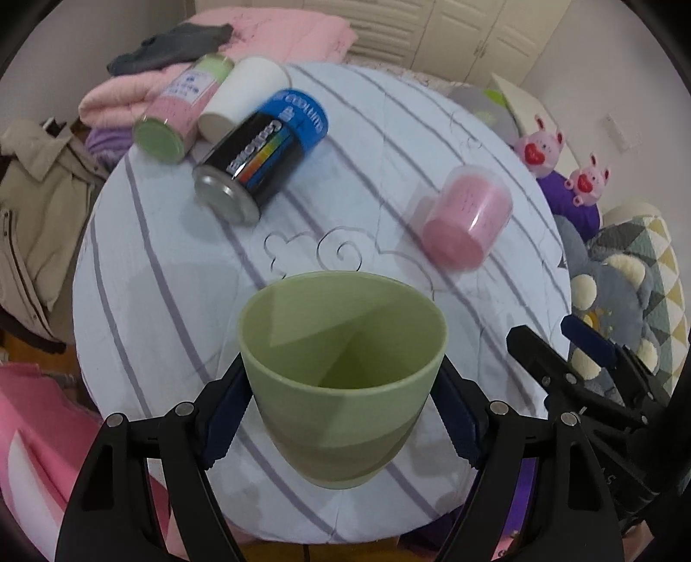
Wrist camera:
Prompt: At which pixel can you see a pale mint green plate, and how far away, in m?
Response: not in frame

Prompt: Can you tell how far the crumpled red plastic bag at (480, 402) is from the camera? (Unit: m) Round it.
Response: no crumpled red plastic bag visible

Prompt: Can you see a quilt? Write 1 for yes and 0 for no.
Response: 1

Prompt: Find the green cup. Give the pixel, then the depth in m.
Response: (343, 368), 0.13 meters

